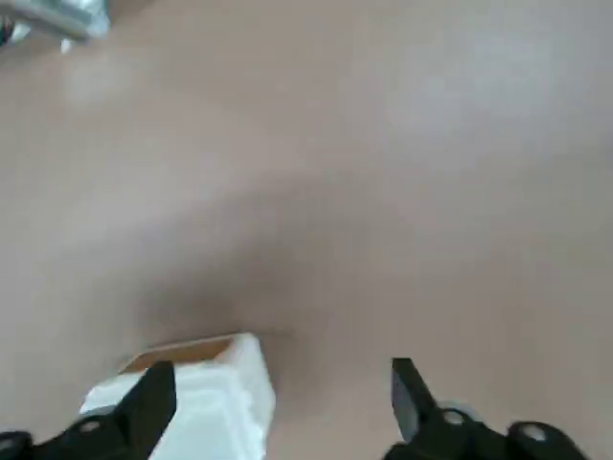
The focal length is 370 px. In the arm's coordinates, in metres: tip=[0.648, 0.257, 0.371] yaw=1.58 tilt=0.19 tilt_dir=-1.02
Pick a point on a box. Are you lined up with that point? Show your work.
Box: at (205, 402)
Going straight down, the gripper lands at: (346, 215)
Offset right in the picture ≈ -0.157 m
Offset up in the picture ≈ -0.205 m
Picture right, in the arm's axes = (cos(yaw), sin(yaw)) = (cos(1.58), sin(1.58)) = (-0.009, 1.000)
Picture up, in the arm's axes = (-sin(yaw), cos(yaw)) = (-1.000, -0.009)
Move = offset right * picture right + offset up * picture up = -0.157 * (-0.009, 1.000) + (-0.205) * (-1.000, -0.009) = (0.206, -0.155) m
New position = tip + move = (0.648, 0.257) + (0.206, -0.155) = (0.854, 0.102) m
Length of the move = sqrt(0.206^2 + (-0.155)^2) = 0.258 m
Lined up (within 0.02 m)? 0.258 >= 0.02, so no
